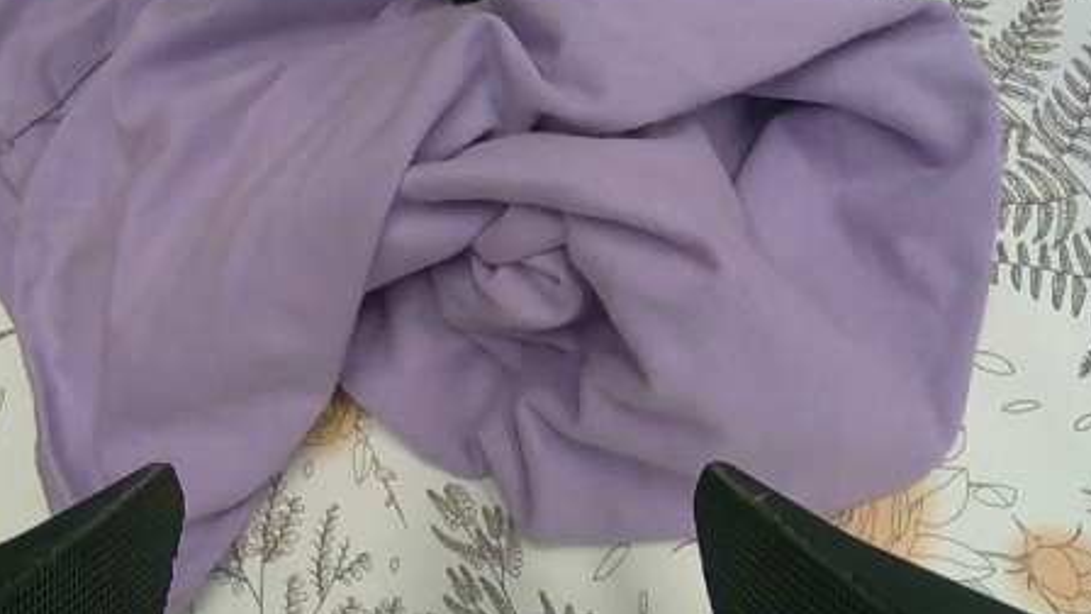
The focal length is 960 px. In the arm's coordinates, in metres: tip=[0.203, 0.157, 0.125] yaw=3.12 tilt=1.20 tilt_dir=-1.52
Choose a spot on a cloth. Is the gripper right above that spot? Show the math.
Cloth: at (641, 218)
Going straight down, the gripper lands at: (516, 569)
Gap right in the picture ~ 0.037 m
Gap up in the picture ~ 0.064 m
Picture right, in the arm's axes = (cos(yaw), sin(yaw)) = (cos(3.12), sin(3.12)) = (-1.000, 0.022)
Picture up, in the arm's axes = (-sin(yaw), cos(yaw)) = (-0.022, -1.000)
Move = gap right * picture right + gap up * picture up = 0.037 * (-1.000, 0.022) + 0.064 * (-0.022, -1.000) = (-0.038, -0.063) m
Target = tip + move = (0.203, 0.157) + (-0.038, -0.063) = (0.165, 0.094) m
Distance to move = sqrt((-0.038)**2 + (-0.063)**2) = 0.074 m
Lined up (within 0.02 m)? 0.074 >= 0.02, so no
